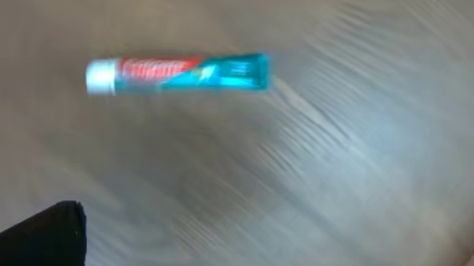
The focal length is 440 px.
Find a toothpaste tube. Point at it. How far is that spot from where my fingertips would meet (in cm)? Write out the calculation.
Where the fingertips would meet: at (296, 224), depth ≈ 9.5 cm
Toothpaste tube: at (123, 75), depth ≈ 36.5 cm
Forward = object depth − fingertip depth = 36.5 − 9.5 = 27.0 cm
Right of the fingertips ≈ -14.9 cm
Down from the fingertips ≈ -3.0 cm
Total distance = √(forward² + right² + down²) = √(27.0² + (-14.9)² + (-3.0)²) = 31.0 cm
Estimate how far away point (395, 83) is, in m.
0.396
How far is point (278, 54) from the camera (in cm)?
38.9
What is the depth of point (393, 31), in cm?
40.3
